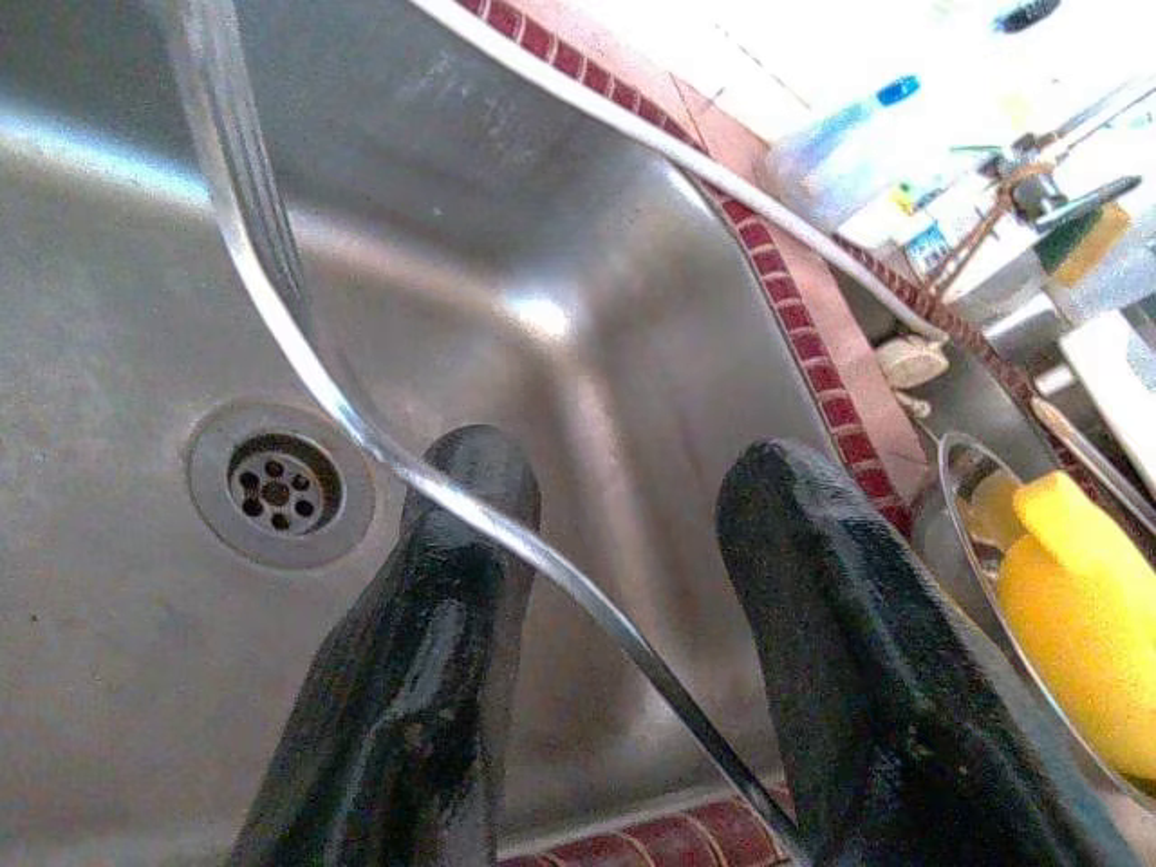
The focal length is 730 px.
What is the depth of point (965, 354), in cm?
68.3
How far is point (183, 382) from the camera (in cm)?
29.9
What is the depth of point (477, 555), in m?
0.07
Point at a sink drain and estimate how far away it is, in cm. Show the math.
Position in the image: (279, 483)
Edges: (190, 485), (371, 485)
Apparent span = 371 - 190 = 181 px
Physical span ≈ 7.5 cm
Distance from the camera = focal length · physical span / apparent span = 730 · 7.5 / 181 = 30.2 cm
